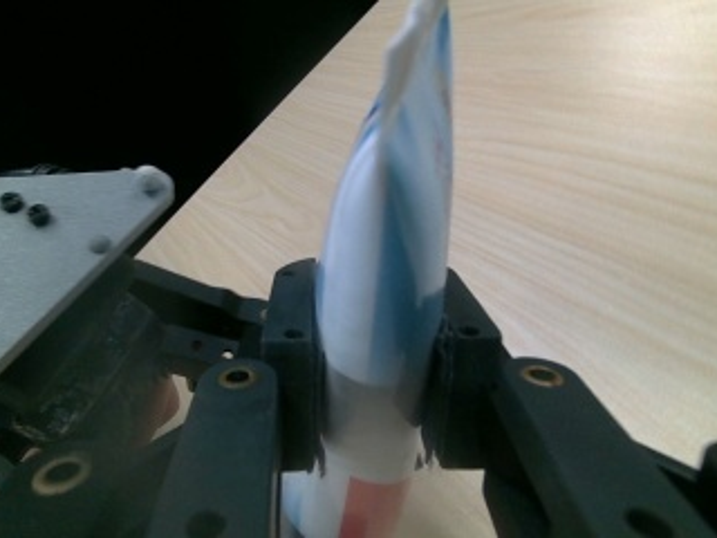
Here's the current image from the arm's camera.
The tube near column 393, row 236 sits 7 centimetres from the camera.
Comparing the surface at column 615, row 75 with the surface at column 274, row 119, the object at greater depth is the surface at column 274, row 119.
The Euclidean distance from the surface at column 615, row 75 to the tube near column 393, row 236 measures 30 centimetres.
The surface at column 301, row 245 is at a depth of 37 centimetres.
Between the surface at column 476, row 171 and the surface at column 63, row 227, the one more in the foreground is the surface at column 63, row 227.
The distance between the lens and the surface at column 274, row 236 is 40 centimetres.
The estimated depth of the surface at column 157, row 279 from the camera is 16 centimetres.
